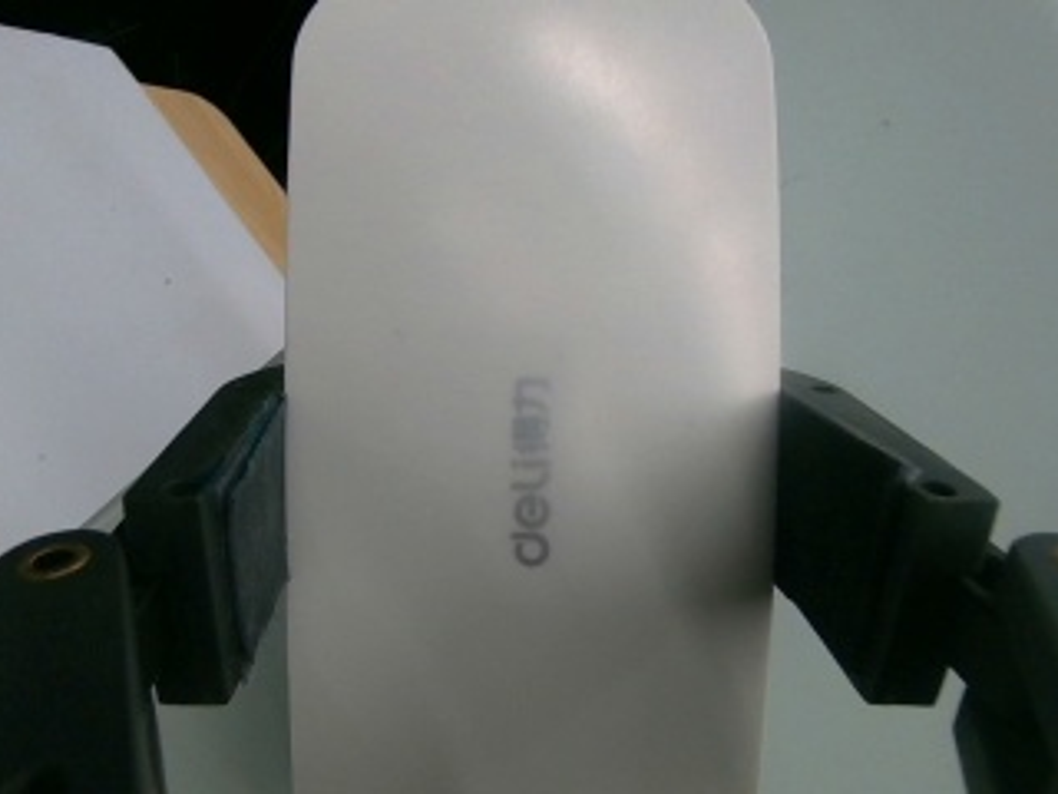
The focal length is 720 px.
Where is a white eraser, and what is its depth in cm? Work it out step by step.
Position in the image: (530, 299)
Opposite edges: (289, 397), (775, 397)
Size in the image = 775 - 289 = 486 px
Real size ≈ 6.1 cm
Depth = focal length × real size / size in the image = 720 × 6.1 / 486 = 9.0 cm
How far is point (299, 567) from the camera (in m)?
0.090
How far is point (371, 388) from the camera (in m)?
0.089
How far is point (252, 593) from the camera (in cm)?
7.6
